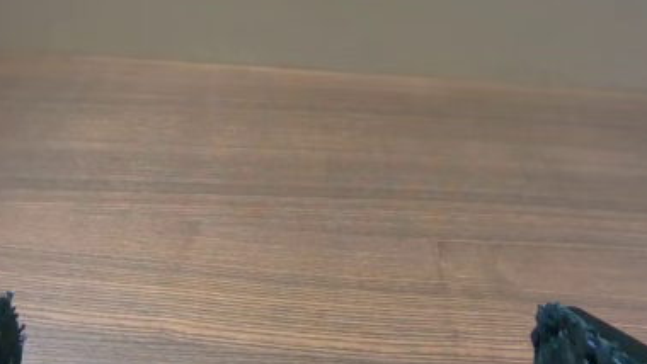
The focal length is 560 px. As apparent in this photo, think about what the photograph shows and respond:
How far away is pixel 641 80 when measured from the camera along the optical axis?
0.63m

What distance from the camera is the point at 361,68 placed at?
62.9 centimetres

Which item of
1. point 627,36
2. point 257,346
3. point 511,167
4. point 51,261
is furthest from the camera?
point 627,36

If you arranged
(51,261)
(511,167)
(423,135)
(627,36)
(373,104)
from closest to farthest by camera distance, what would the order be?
(51,261) < (511,167) < (423,135) < (373,104) < (627,36)

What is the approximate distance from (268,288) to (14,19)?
0.48 m

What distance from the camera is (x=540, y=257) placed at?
0.39m

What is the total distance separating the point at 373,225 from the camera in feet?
1.32

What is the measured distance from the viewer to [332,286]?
0.35m

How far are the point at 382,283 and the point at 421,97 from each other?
28.2 centimetres

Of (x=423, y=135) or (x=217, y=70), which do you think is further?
(x=217, y=70)

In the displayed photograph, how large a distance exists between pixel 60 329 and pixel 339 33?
0.42m

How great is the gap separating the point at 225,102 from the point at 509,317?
1.082 feet

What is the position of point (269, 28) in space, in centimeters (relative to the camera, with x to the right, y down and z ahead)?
(-6.0, -17.2, 60.3)

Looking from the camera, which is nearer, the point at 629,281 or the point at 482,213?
the point at 629,281

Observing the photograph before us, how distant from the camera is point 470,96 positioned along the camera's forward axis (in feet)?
1.96

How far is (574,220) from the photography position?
0.43 metres

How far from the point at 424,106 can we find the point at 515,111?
0.302 ft

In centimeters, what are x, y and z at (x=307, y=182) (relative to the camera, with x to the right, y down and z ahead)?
(-1.4, 0.0, 44.0)

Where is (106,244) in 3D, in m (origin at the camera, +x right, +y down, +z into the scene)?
(-0.145, 0.041, 0.364)

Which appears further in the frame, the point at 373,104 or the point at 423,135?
the point at 373,104

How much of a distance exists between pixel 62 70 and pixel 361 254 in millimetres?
411

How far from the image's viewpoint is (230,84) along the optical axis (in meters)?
0.58

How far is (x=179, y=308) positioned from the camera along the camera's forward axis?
1.065ft
